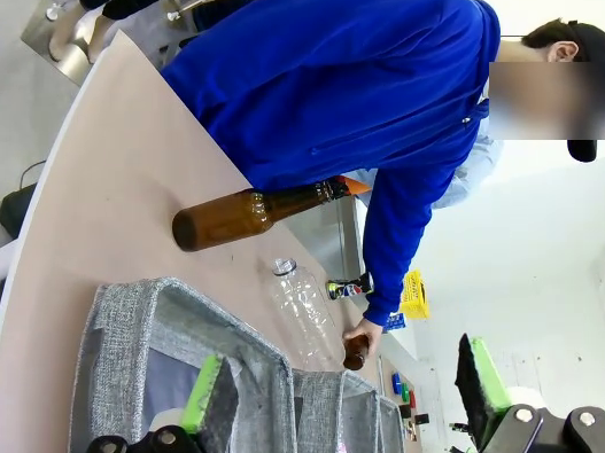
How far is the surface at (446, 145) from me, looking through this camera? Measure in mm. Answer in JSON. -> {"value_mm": 702}
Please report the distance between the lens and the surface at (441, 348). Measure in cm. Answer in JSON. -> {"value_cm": 358.8}
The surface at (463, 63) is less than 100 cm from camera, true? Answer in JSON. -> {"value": true}
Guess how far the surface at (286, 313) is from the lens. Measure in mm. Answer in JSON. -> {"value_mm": 729}
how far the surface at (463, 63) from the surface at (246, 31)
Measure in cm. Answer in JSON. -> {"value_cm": 31.8}
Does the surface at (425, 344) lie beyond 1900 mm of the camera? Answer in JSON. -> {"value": true}
